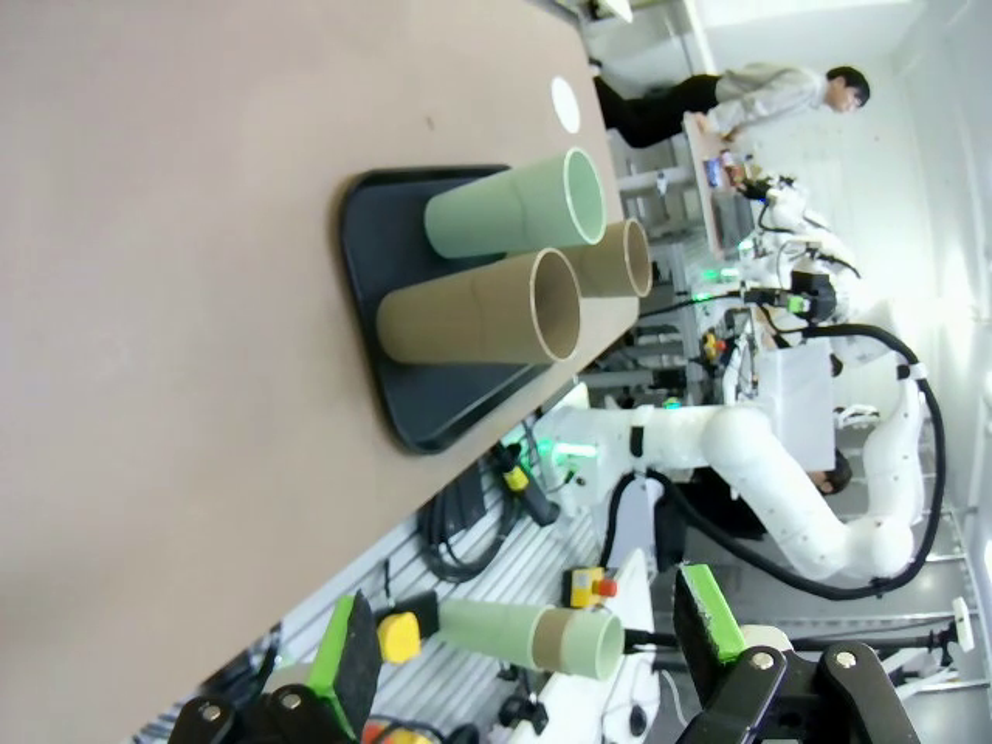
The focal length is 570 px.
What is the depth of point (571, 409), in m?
1.06
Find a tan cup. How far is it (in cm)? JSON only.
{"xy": [507, 310], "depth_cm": 39.5}
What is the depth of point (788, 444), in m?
2.22
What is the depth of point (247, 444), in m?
0.36
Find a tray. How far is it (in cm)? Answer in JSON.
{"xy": [431, 402], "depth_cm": 53.5}
